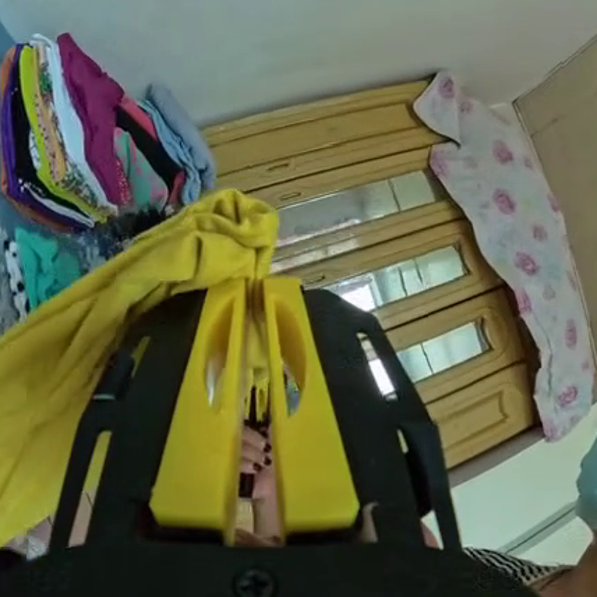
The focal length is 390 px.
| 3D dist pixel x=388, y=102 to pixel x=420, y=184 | 2ft. |
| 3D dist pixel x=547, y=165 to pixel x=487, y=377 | 6ft. |
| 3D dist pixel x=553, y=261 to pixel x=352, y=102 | 6ft. |
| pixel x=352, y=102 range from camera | 8ft. |
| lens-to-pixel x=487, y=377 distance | 8ft. |
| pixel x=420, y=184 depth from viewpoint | 8ft. |
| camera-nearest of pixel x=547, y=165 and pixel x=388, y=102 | Pixel x=388, y=102. |
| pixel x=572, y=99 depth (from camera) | 8ft. |
